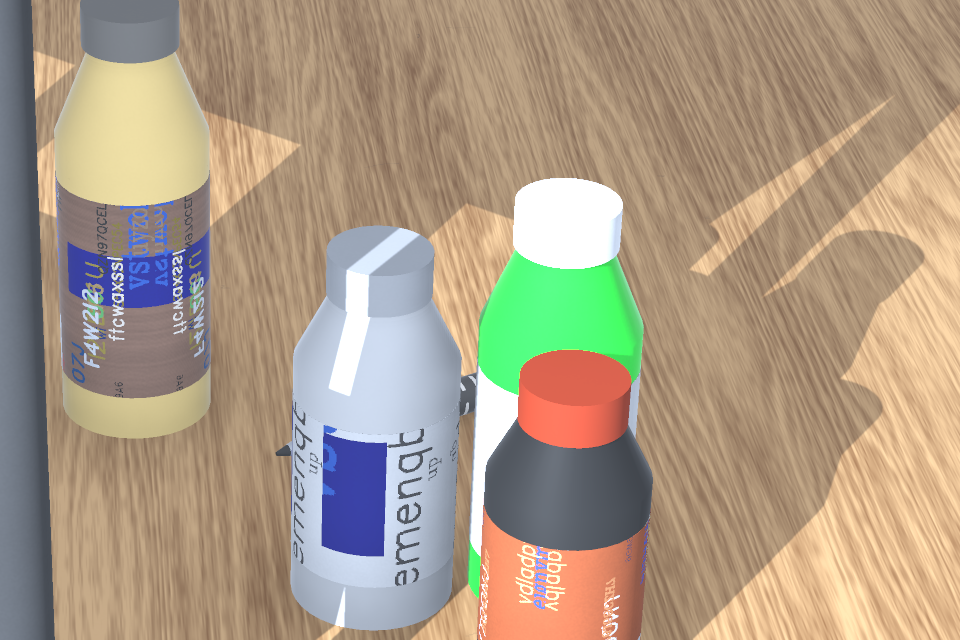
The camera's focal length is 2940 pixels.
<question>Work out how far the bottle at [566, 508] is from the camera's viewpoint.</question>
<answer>Roughly 78.1cm.</answer>
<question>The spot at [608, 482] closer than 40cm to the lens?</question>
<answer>No.</answer>
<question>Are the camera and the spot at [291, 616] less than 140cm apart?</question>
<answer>Yes.</answer>
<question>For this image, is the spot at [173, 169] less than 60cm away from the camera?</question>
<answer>No.</answer>
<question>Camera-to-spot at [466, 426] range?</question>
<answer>Roughly 95.3cm.</answer>
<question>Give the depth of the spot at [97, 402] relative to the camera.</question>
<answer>Roughly 93.4cm.</answer>
